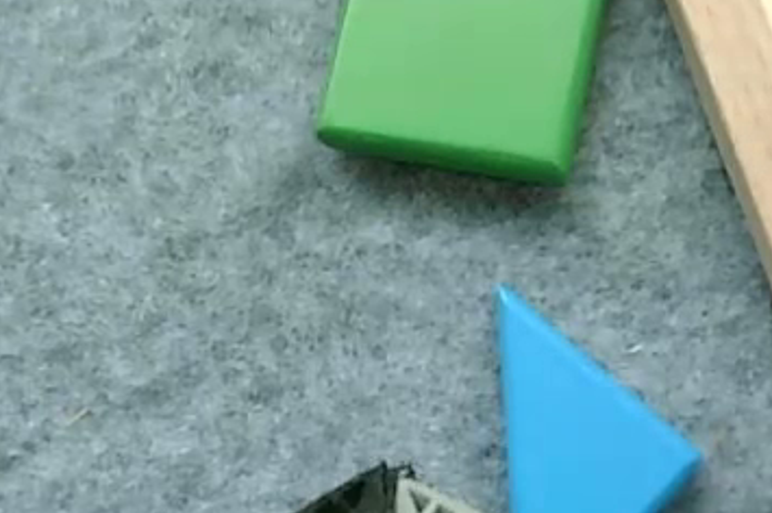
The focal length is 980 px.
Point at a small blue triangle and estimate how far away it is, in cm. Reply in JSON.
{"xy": [596, 461], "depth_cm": 12.5}
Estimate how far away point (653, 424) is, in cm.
12.5
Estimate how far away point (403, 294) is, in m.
0.141
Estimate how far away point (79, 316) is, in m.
0.149
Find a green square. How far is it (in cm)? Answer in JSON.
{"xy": [475, 3], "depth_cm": 13.3}
